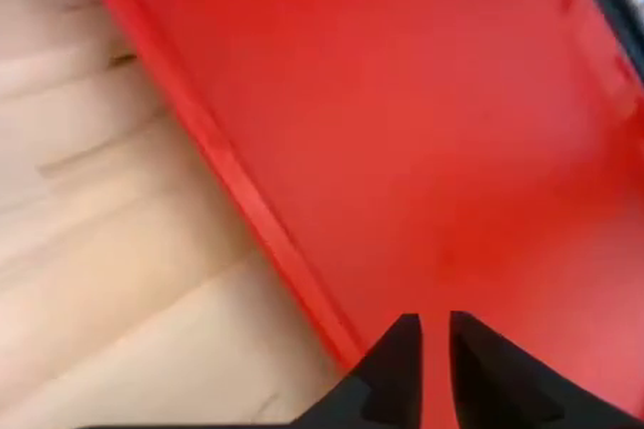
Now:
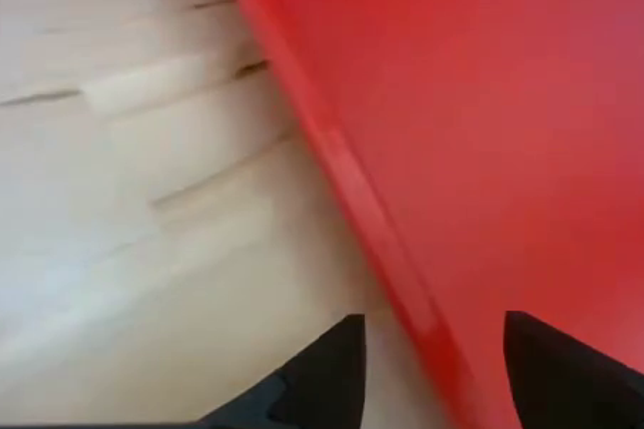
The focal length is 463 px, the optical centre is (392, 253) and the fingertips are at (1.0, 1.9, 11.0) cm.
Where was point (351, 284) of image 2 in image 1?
[225, 234]
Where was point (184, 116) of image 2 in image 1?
[63, 100]
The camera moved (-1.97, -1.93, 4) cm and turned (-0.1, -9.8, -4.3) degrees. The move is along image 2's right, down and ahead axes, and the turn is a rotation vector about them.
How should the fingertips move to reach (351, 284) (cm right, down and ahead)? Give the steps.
Match in image 1: (225, 234)
Lens distortion: small
Without the rotation = (225, 234) rotated by (0.1, 9.8, 4.3) degrees = (312, 225)
Disparity in y = 225 - 284 = -59 px
Pixels from centre = 225 - 253 = -28 px
Depth = (focal length * move down - pixels from centre * move ahead) / disparity = (463 * (-1.93) - (-28) * 4) / (-59) = (-893.59 - (-112)) / (-59) = -781.59 / (-59) = 13.2 cm
Right of the camera = (x - centre x) * depth / focal length = (351 - 392) * 13.2 / 463 = -1.2 cm
Down from the camera = (y - centre y) * depth / focal length = (284 - 253) * 13.2 / 463 = 0.9 cm
Offset = (right, down, depth) - fingertips = (-1.2, 0.9, 13.2) - (1.0, 1.9, 11.0) = (-2.2, -1.0, 2.2) cm
Would closing now pinch that exact spot? no
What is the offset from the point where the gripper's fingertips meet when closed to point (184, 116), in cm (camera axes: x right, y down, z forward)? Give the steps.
Match in image 1: (63, 100)
Lens distortion: small
Without the rotation = (63, 100) rotated by (0.1, 9.8, 4.3) degrees = (181, 94)
Disparity in y = 94 - 116 = -22 px
Pixels from centre = 94 - 253 = -159 px
Depth = (focal length * move down - pixels from centre * move ahead) / disparity = (463 * (-1.93) - (-159) * 4) / (-22) = (-893.59 - (-636)) / (-22) = -257.59 / (-22) = 11.7 cm
Right of the camera = (x - centre x) * depth / focal length = (184 - 392) * 11.7 / 463 = -5.3 cm
Down from the camera = (y - centre y) * depth / focal length = (116 - 253) * 11.7 / 463 = -3.5 cm
Offset = (right, down, depth) - fingertips = (-5.3, -3.5, 11.7) - (1.0, 1.9, 11.0) = (-6.3, -5.4, 0.7) cm
Would closing now pinch that exact spot? no
